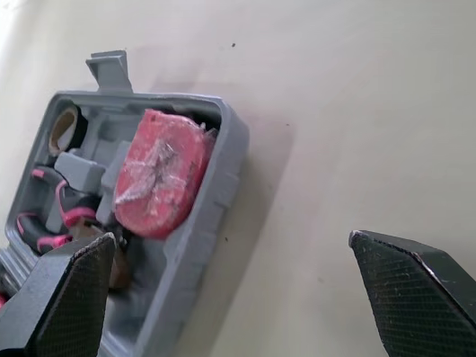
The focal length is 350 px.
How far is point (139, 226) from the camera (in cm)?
15.8
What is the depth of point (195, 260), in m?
0.145
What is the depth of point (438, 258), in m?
0.073
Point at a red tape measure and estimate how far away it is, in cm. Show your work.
Location: (158, 175)
Endpoints: (138, 234), (183, 116)
Size in the image = √((183 - 138)² + (234 - 116)²) = 126 px
True size ≈ 5.6 cm
Depth = focal length · true size / size in the image = 350 · 5.6 / 126 = 15.6 cm
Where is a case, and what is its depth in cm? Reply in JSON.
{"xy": [215, 202], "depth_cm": 14.4}
